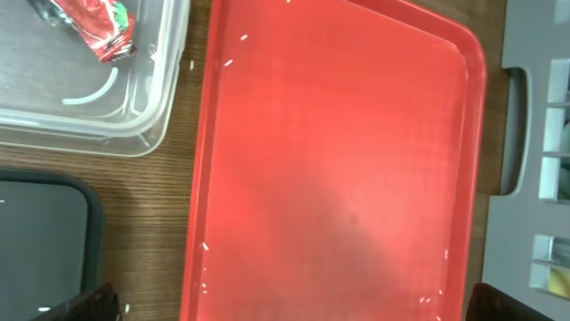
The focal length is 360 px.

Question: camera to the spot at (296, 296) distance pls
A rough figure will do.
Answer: About 30 cm.

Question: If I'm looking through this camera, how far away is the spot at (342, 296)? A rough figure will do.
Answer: 32 cm.

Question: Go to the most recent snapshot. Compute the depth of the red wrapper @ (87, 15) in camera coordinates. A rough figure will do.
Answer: That's 21 cm.

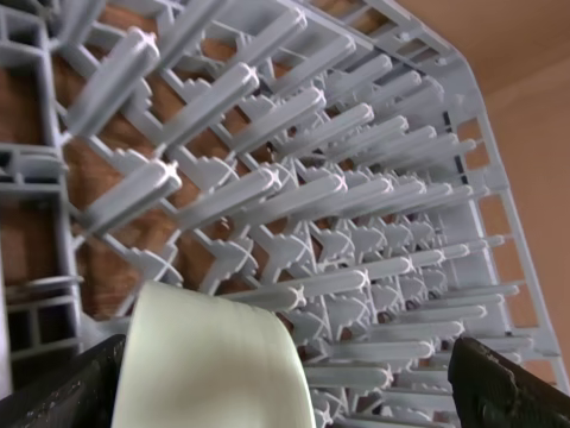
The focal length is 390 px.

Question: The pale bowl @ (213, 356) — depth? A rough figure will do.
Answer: Roughly 9 cm.

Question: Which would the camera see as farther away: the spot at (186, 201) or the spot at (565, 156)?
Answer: I'd go with the spot at (565, 156).

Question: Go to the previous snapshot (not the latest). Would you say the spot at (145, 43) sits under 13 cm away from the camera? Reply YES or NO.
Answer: NO.

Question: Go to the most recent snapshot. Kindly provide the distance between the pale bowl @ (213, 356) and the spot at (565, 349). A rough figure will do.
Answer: About 59 cm, straight-line.

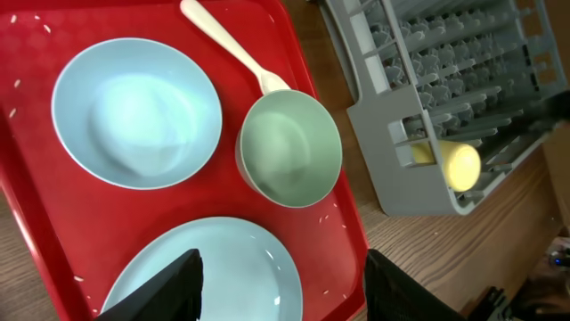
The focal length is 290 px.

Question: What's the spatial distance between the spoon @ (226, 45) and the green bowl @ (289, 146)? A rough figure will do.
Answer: I'd say 13 cm.

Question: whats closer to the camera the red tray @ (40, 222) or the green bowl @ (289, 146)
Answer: the red tray

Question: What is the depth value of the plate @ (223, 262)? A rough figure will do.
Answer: Close to 28 cm.

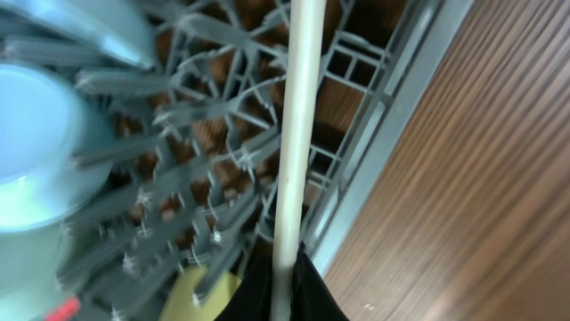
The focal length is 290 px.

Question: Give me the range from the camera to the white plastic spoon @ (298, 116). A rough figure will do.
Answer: Its depth is about 7 cm.

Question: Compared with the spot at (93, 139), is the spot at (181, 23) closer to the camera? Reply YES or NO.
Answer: YES.

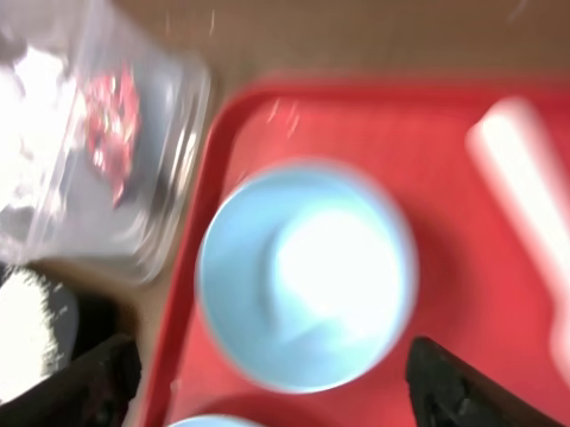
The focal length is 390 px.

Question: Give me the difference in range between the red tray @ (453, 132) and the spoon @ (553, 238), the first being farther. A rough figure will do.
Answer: I'd say 3 cm.

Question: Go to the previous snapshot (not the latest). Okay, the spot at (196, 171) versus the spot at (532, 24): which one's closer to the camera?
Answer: Going with the spot at (532, 24).

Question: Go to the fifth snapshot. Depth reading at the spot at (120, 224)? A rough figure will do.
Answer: Approximately 30 cm.

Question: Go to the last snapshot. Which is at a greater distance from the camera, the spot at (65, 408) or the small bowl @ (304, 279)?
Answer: The small bowl @ (304, 279), it's more distant.

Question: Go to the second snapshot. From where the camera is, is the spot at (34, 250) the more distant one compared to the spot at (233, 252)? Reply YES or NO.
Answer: NO.

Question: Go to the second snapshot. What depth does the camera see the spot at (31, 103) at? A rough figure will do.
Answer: 20 cm from the camera.

